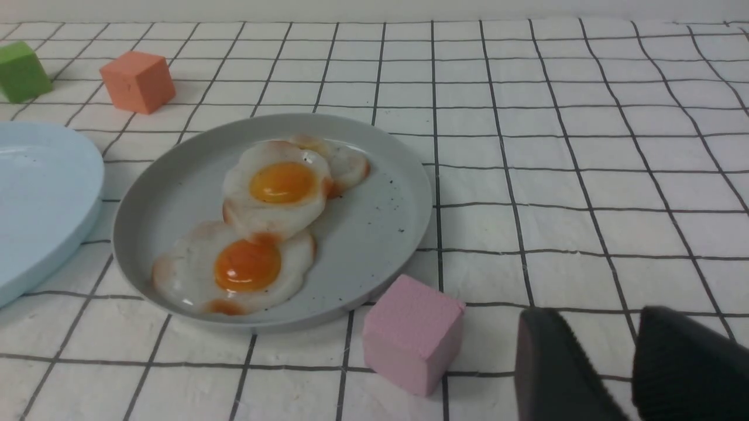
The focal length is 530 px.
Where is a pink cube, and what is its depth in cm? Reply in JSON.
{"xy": [412, 337], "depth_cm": 22.7}
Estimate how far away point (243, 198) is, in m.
0.325
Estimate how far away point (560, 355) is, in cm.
9.2
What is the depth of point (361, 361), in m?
0.259
